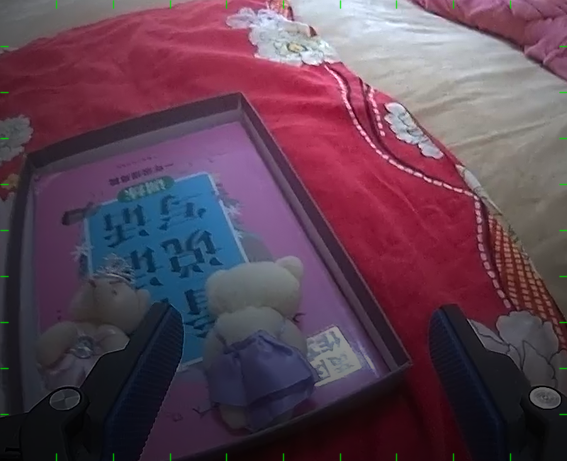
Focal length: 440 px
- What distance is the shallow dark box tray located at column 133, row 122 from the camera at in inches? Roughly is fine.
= 15
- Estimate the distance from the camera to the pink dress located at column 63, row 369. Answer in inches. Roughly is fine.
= 9
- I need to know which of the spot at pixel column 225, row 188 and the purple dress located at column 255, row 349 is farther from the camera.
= spot at pixel column 225, row 188
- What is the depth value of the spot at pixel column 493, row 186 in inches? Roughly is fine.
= 13
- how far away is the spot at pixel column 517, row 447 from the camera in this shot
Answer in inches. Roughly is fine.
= 3
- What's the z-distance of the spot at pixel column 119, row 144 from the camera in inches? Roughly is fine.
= 15
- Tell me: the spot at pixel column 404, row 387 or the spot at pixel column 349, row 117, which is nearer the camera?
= spot at pixel column 404, row 387
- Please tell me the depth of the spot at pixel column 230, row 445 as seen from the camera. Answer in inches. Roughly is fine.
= 8
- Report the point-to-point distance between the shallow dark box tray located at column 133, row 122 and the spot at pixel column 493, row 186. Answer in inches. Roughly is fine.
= 13
